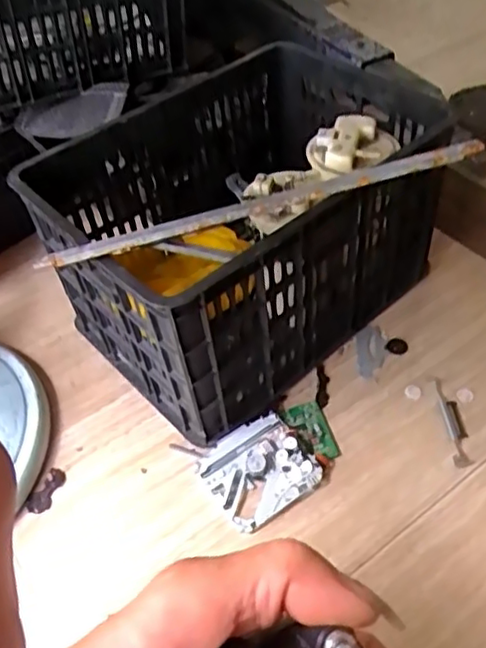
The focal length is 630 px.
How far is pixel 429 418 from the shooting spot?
79.2 centimetres

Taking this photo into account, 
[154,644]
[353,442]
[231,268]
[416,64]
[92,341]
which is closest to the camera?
[154,644]

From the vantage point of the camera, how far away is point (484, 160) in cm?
109.7

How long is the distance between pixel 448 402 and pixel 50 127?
0.657 meters

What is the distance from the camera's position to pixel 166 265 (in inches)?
37.01

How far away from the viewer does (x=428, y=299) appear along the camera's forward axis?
0.925 m

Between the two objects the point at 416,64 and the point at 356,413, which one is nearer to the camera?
the point at 356,413

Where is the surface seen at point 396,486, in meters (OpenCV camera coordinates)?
(0.181, 0.191, 0.743)

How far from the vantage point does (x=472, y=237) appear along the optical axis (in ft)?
3.291

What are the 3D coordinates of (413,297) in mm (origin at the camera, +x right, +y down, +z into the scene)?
(255, -40, 933)

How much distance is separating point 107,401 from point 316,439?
0.286 metres

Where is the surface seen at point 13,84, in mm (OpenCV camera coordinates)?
(-288, -301, 788)

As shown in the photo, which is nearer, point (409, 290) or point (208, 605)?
point (208, 605)

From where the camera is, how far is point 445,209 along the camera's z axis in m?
1.017

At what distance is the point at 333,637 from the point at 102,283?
56.2 cm

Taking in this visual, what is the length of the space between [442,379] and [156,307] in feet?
1.432

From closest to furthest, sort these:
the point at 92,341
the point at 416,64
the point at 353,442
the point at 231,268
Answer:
1. the point at 231,268
2. the point at 353,442
3. the point at 92,341
4. the point at 416,64

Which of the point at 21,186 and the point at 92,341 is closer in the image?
the point at 21,186

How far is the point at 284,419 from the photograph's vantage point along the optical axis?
2.653ft

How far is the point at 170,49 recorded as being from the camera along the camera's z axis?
1.070 meters

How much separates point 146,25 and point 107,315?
0.456 m

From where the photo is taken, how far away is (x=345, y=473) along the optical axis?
75.8cm

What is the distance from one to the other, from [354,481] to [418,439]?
100 mm
